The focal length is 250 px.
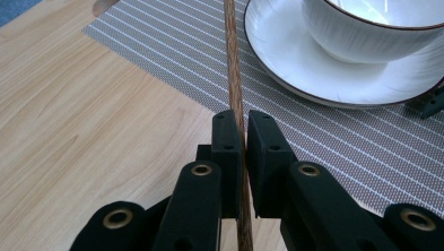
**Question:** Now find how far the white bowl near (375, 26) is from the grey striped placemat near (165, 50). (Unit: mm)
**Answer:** About 187 mm.

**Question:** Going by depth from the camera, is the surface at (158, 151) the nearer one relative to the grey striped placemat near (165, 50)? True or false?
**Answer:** true

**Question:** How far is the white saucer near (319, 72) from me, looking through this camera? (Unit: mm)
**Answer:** Close to 228 mm.

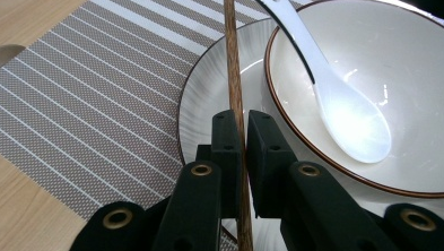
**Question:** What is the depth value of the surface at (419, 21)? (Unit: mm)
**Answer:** Its depth is about 138 mm.

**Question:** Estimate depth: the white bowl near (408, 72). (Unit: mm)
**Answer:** Looks like 144 mm.

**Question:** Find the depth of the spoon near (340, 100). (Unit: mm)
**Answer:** It's 149 mm away.

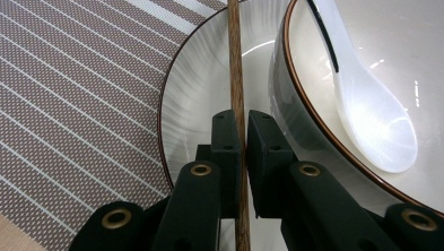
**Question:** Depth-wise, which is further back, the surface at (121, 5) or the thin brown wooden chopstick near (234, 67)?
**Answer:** The more distant is the surface at (121, 5).

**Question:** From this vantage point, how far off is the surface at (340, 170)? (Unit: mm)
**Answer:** Around 74 mm.

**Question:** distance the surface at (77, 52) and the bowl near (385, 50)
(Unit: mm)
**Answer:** Somewhere around 185 mm.

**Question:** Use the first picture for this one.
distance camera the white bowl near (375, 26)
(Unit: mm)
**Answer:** I'd say 162 mm.

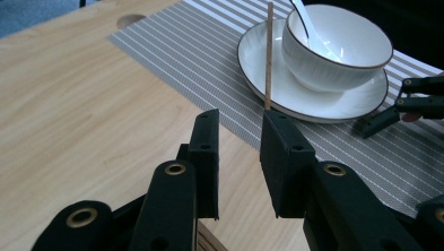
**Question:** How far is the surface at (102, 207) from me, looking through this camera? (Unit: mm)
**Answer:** The camera is 58 mm from the surface at (102, 207).

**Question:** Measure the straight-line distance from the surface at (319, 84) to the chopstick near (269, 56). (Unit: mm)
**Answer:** 65 mm

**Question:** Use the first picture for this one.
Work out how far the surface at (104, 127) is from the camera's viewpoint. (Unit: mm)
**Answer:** Somewhere near 217 mm.

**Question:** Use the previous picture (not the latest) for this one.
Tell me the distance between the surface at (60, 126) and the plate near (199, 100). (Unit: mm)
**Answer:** Just about 83 mm.

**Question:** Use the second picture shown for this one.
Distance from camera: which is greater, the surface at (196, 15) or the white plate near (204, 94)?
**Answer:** The surface at (196, 15) is further away.

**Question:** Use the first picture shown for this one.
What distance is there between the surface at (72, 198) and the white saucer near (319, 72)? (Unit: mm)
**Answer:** Roughly 236 mm in a straight line.

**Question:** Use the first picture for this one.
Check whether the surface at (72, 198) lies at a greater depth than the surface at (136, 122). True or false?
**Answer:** false

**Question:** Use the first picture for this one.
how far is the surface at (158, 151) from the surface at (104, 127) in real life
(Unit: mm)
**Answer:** Straight line: 57 mm.

